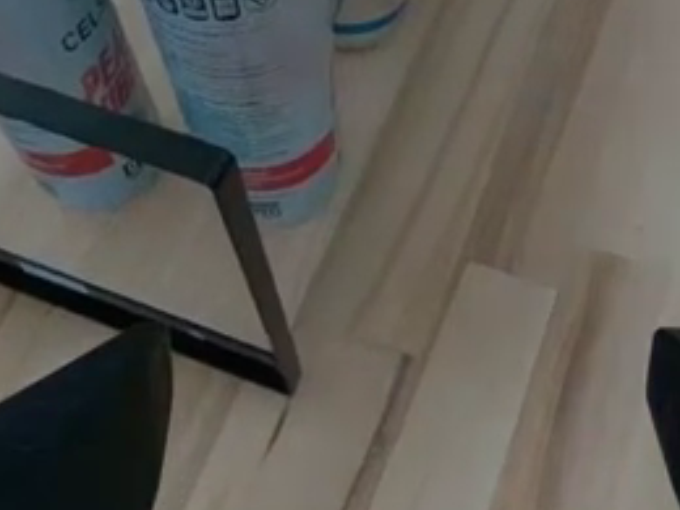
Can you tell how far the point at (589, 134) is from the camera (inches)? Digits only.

16.0

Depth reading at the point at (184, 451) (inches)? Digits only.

13.8

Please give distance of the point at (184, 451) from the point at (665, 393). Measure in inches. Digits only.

10.8

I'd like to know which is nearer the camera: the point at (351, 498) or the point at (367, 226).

point at (351, 498)

